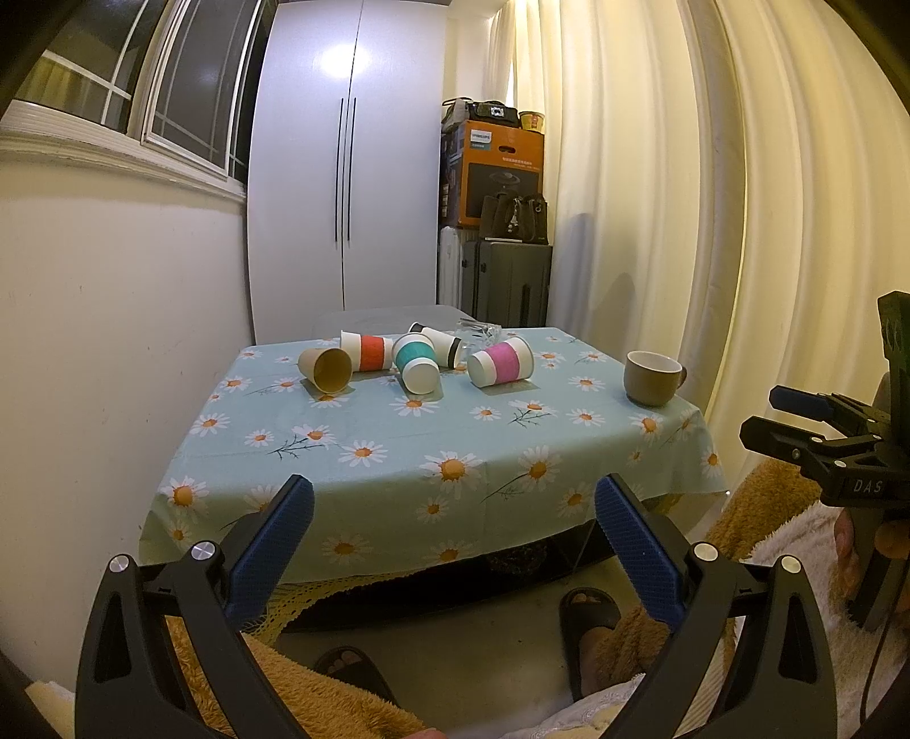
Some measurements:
camera depth of the plain brown cup at (652, 378) (m): 0.484
width of the teal-banded cup at (415, 355) (m): 0.059
the teal-banded cup at (415, 355) camera distance (m): 0.527
